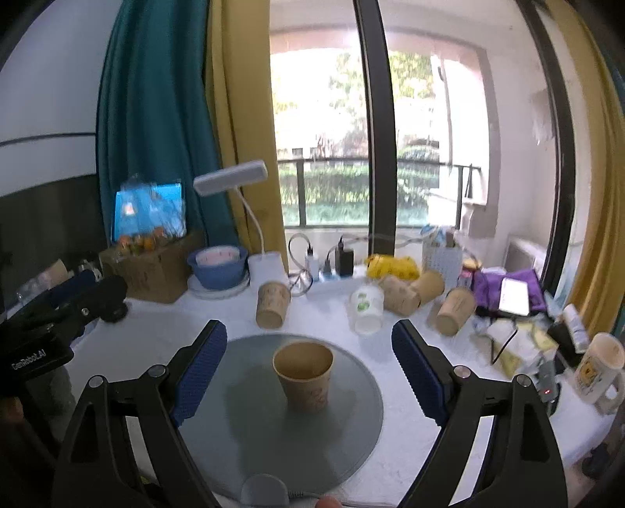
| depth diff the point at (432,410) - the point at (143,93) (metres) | -0.41 |
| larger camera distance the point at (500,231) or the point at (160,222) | point at (500,231) |
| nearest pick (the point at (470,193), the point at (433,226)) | point at (433,226) |
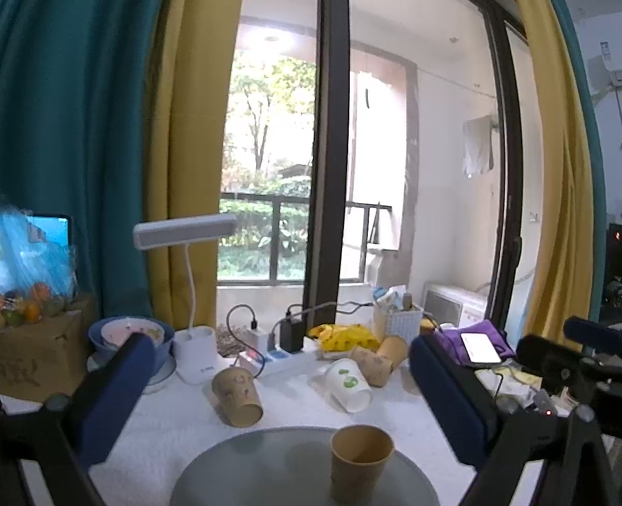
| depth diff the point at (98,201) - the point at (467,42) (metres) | -0.58 |
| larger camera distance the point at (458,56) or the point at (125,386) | point at (458,56) |
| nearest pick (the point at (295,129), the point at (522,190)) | point at (295,129) |
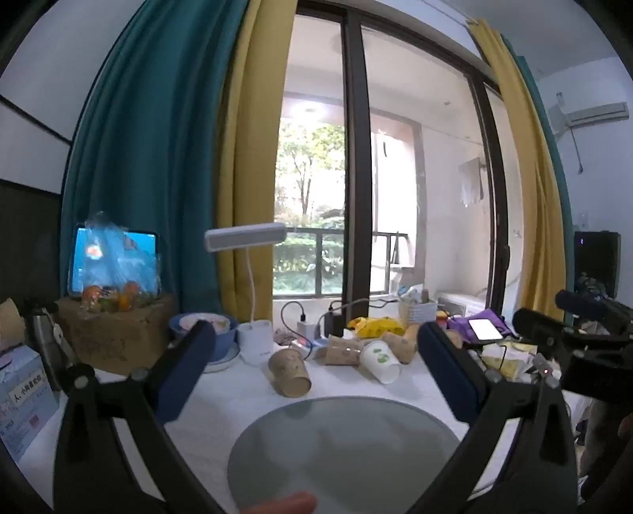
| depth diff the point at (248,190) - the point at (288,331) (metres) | -0.18 |
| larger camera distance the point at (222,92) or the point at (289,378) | point at (222,92) |
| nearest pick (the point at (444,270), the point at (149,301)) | point at (149,301) |
